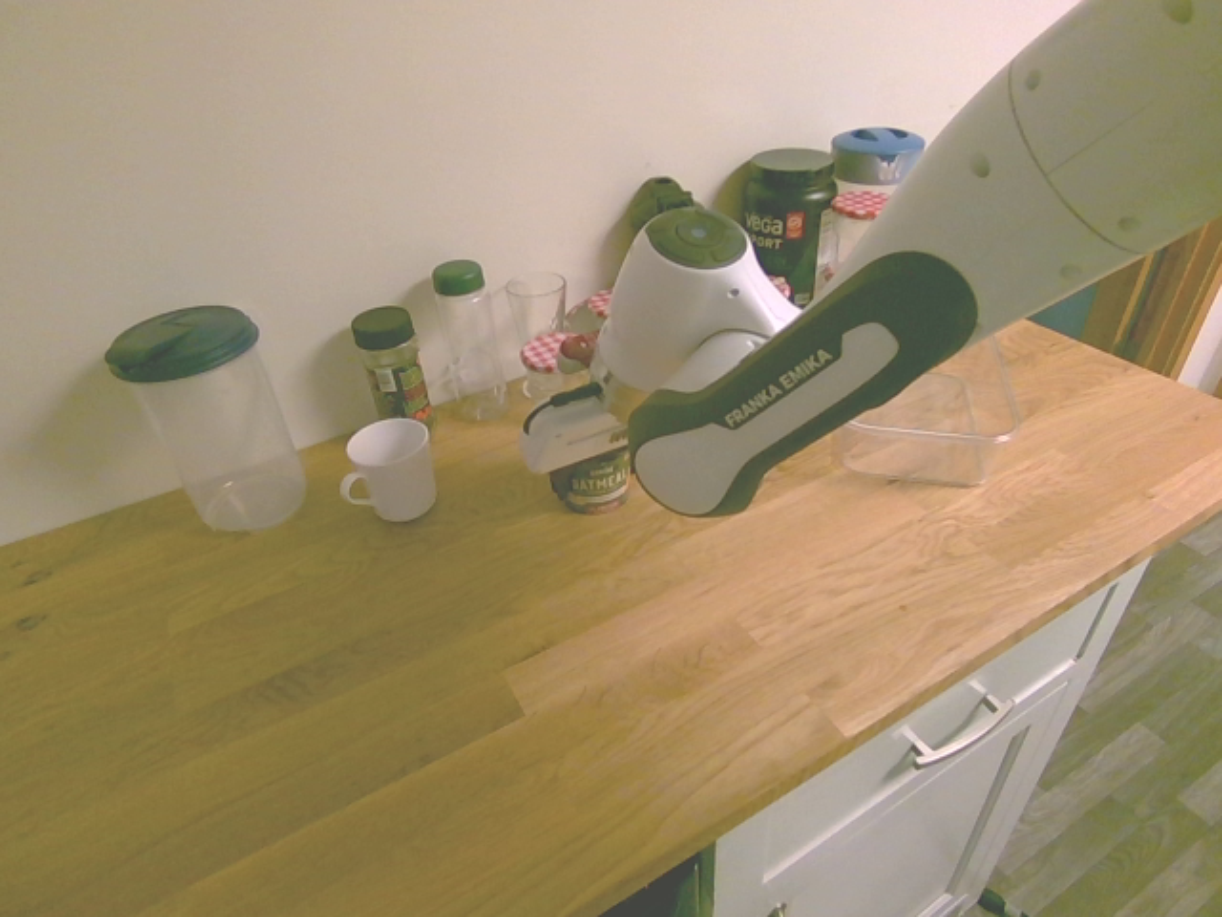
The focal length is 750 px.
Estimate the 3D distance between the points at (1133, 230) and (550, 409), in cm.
40.5
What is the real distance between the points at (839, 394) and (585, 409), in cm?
27.2
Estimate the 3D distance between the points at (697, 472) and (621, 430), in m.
0.210
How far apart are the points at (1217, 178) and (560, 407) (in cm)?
43.5
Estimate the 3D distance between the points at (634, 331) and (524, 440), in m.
0.166
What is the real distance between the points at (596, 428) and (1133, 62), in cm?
44.4
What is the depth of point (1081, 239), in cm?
32.8
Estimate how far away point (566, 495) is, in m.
0.766
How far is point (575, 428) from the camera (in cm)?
63.0
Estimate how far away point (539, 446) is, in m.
0.637
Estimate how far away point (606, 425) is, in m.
0.659
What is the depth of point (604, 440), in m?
0.677
